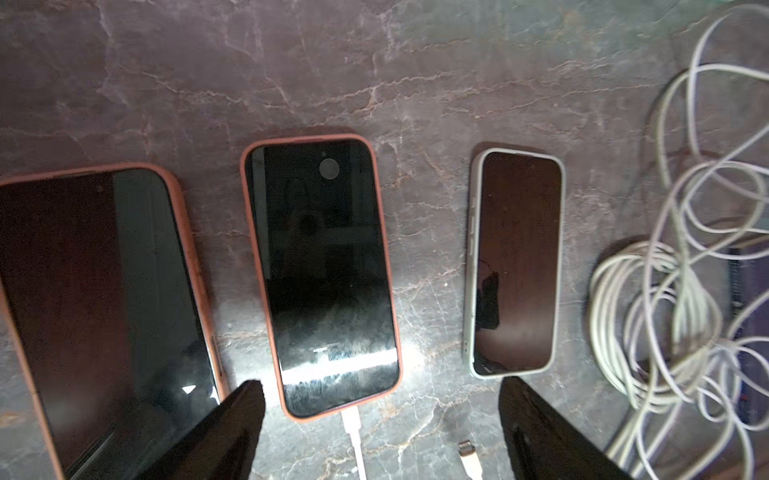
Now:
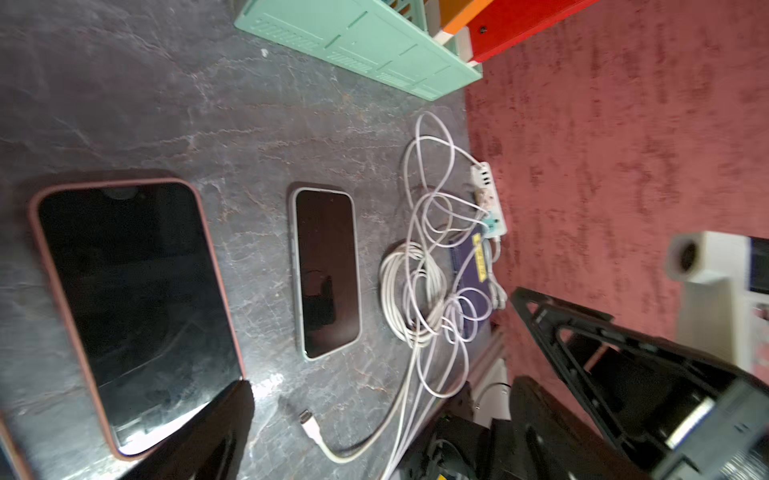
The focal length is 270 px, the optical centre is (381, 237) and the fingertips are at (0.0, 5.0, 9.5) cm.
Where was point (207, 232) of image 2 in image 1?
[379, 198]
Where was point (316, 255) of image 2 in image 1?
[500, 241]
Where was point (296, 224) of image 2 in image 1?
[480, 197]
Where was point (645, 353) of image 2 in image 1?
out of view
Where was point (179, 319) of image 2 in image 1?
[345, 292]
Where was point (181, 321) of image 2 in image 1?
[346, 294]
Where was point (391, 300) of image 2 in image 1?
[609, 325]
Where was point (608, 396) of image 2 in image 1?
out of view
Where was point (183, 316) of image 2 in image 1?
[349, 289]
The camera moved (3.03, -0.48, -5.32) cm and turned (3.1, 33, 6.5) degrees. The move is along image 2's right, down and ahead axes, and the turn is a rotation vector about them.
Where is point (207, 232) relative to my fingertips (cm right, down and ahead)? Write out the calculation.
In image 1: (379, 198)
Lens distortion: small, but non-square pixels can throw off triangulation
Depth by eye ~ 19.1 cm
Right of the camera = (x - centre x) * depth / focal length = (207 - 381) * 19.1 / 270 = -12.3 cm
Down from the camera = (y - centre y) * depth / focal length = (232 - 237) * 19.1 / 270 = -0.4 cm
From the fingertips = (right, down, depth) - fingertips = (-12.3, -0.4, 19.1) - (0.0, 5.0, 9.5) = (-12.3, -5.4, 9.6) cm
Between the fingers? no
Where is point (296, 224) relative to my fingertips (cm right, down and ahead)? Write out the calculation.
In image 1: (480, 197)
Lens distortion: small
With the camera's turn undone = (480, 197) rotated by (-3.1, -33, -6.5) degrees = (315, 212)
Disparity in x = 315 - 296 = 19 px
Pixels from centre = 315 - 381 = -66 px
Depth = (focal length * move right - pixels from centre * move ahead) / disparity = (270 * 3.03 - (-66) * (-5.32)) / 19 = (818.1 - 351.12) / 19 = 466.98 / 19 = 24.6 cm
Right of the camera = (x - centre x) * depth / focal length = (296 - 381) * 24.6 / 270 = -7.7 cm
Down from the camera = (y - centre y) * depth / focal length = (224 - 237) * 24.6 / 270 = -1.2 cm
From the fingertips = (right, down, depth) - fingertips = (-7.7, -1.2, 24.6) - (0.0, 5.0, 9.5) = (-7.7, -6.2, 15.1) cm
Between the fingers? no
